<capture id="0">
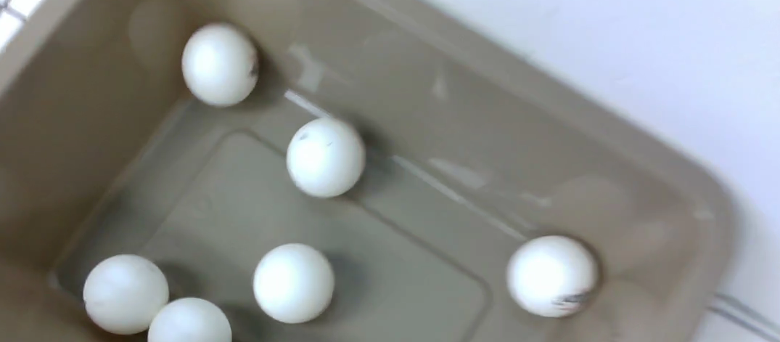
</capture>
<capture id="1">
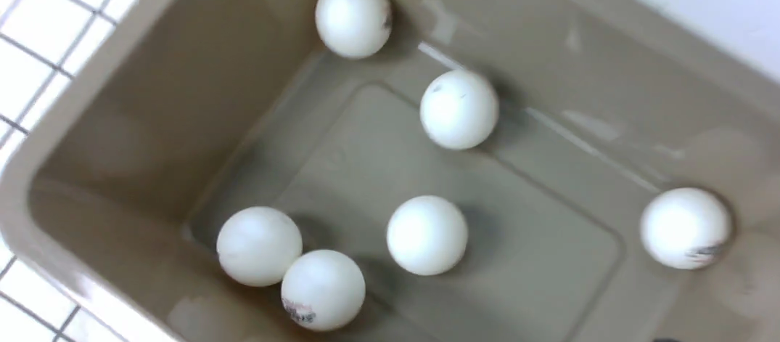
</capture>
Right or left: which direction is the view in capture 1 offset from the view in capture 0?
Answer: left
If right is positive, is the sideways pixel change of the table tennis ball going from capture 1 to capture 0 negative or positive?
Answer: negative
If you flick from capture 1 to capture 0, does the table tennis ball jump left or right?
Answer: left
